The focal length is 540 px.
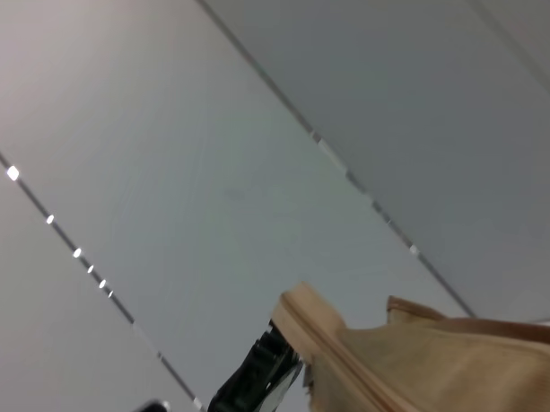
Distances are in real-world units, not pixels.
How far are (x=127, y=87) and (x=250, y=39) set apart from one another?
0.217 m

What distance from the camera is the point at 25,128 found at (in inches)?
33.79

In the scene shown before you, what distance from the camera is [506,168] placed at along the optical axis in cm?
66.1

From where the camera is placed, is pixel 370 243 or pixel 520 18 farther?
pixel 370 243

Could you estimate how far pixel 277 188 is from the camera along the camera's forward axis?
0.893m

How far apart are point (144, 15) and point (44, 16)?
0.161m

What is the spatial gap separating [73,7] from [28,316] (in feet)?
1.666

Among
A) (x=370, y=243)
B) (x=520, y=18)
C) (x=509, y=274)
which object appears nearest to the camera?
(x=520, y=18)

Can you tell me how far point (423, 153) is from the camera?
756 millimetres

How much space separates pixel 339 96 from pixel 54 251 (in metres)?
0.484

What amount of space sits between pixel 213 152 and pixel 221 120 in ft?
0.188

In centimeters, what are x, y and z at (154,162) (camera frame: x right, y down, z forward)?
(-19.3, -6.9, 87.4)

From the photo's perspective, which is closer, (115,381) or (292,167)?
(115,381)

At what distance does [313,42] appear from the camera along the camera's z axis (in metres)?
0.785

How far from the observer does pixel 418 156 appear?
76.8cm

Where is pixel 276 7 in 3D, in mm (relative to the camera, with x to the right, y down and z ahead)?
(3, -289, 798)

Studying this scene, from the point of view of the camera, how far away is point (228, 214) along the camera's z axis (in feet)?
2.856

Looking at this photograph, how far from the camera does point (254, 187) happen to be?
888mm

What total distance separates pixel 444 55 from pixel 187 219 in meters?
0.449

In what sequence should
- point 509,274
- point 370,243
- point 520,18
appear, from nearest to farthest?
point 520,18 < point 509,274 < point 370,243

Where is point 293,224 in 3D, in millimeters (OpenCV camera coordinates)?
(31, 31, 882)

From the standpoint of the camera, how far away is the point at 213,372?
80.8cm
